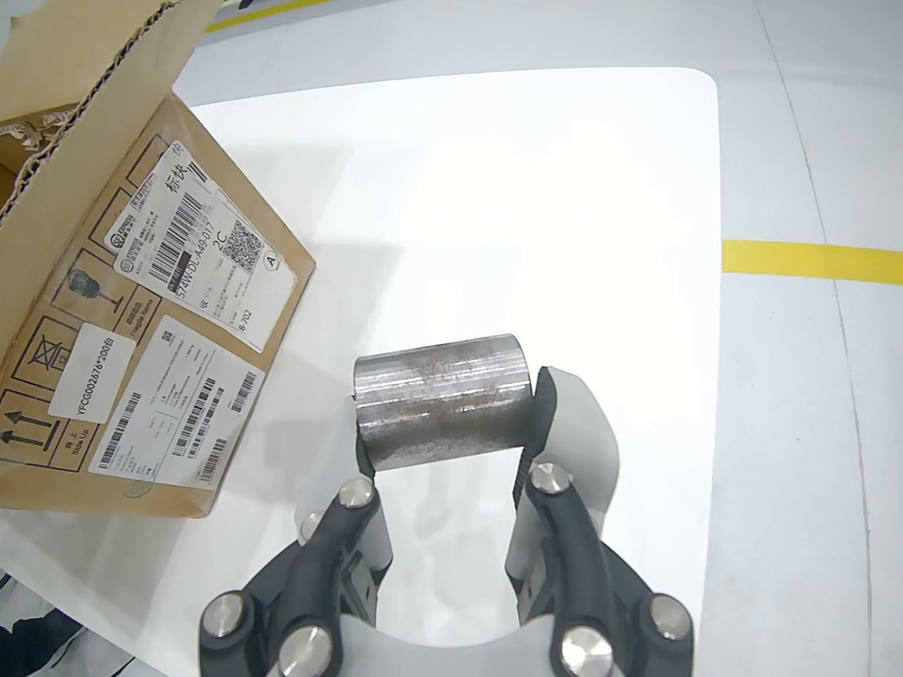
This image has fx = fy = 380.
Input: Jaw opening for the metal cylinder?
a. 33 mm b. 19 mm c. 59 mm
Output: a.
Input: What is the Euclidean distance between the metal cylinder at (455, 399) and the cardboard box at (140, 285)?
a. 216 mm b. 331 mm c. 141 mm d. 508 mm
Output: a.
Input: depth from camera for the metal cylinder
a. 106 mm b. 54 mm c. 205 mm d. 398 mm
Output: a.
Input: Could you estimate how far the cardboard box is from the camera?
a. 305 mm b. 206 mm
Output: b.
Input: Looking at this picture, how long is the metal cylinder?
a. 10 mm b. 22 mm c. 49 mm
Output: c.
